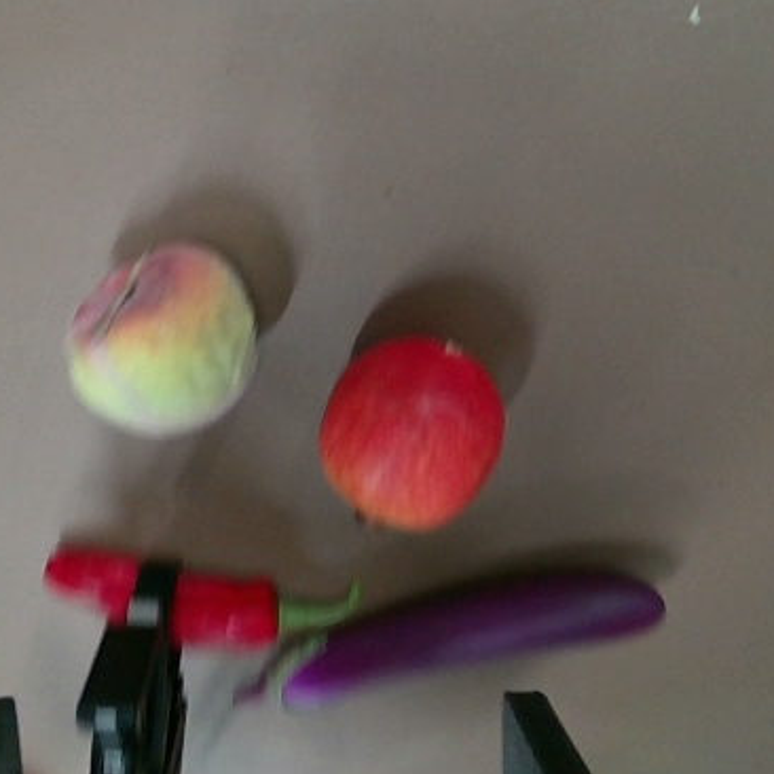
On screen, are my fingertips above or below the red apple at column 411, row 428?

below

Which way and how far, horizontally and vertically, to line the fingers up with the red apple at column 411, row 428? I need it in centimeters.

4.9 right / 3.5 up

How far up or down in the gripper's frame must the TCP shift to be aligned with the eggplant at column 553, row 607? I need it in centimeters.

6.3 down

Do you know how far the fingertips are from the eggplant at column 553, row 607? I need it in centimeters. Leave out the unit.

26.5

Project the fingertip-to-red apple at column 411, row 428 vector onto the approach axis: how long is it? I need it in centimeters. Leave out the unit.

15.4

